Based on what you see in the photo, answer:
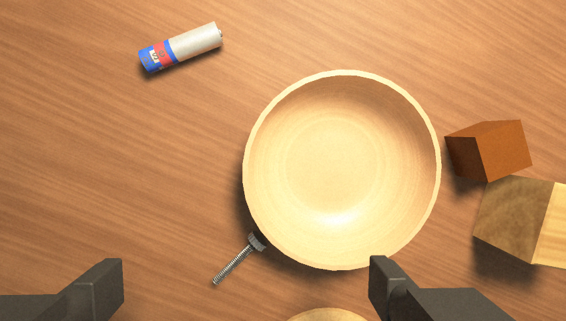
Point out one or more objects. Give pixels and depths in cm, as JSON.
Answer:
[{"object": "bolt", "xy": [246, 250], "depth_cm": 19.0}, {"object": "bowl", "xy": [341, 169], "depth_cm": 19.5}, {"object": "block", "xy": [488, 150], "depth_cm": 17.3}, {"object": "battery", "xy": [181, 47], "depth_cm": 17.0}, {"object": "cube", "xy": [525, 219], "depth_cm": 17.2}]

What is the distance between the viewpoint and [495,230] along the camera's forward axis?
0.626ft

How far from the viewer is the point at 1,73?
0.583 feet

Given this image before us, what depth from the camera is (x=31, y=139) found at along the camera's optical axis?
0.183 meters

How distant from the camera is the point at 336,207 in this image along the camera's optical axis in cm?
19.7

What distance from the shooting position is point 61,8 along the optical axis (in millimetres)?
176

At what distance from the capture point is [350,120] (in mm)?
191

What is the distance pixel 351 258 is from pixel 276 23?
15.8 cm

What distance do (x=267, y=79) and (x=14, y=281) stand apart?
21.9 centimetres

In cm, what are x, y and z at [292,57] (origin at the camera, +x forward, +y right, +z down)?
(18.9, 0.6, -6.8)

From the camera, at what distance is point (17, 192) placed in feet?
0.609

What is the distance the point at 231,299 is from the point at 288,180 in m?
0.095

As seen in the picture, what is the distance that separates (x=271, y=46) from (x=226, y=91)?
0.138 ft

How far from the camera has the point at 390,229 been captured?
18.3 cm

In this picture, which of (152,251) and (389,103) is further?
(152,251)

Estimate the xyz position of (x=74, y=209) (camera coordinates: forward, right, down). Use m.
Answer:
(0.189, -0.139, 0.033)

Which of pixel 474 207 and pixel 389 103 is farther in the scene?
pixel 474 207
